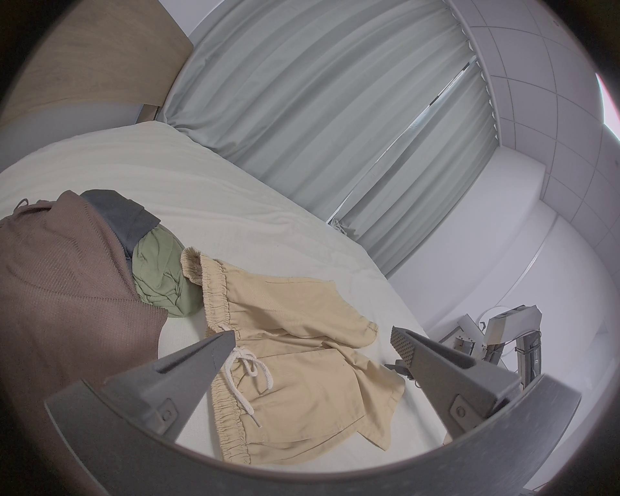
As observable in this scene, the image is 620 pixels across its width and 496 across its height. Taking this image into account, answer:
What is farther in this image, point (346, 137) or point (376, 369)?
point (346, 137)

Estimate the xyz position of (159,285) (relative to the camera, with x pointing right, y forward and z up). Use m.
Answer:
(-0.192, 0.166, -0.047)

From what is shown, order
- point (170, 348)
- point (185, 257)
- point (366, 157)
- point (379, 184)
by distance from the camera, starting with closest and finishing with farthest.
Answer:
point (170, 348) < point (185, 257) < point (366, 157) < point (379, 184)

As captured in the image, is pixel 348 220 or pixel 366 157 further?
pixel 348 220

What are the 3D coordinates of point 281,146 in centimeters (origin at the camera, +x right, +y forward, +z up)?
(-18.4, 96.2, 65.6)

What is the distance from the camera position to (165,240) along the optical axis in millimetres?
206

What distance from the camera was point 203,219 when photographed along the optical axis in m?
0.360

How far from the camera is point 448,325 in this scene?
1.670 metres

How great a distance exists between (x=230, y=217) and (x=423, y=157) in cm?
161.0

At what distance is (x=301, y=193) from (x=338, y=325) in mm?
1024

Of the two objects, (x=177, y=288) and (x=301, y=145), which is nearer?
(x=177, y=288)

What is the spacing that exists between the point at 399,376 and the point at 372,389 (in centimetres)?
9.6

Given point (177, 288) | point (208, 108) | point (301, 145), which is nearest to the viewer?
point (177, 288)

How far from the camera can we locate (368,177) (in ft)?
4.107

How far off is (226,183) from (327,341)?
662 mm

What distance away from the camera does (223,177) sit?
0.652 meters

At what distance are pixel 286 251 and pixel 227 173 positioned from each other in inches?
20.28

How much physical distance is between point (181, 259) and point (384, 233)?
1.794 meters

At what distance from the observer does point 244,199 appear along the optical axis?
628 mm

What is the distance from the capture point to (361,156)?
1.123 m

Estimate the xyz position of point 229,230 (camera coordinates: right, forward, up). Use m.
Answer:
(-0.207, 0.406, 0.048)

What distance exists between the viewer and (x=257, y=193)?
2.577ft

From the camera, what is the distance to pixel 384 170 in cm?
122.8
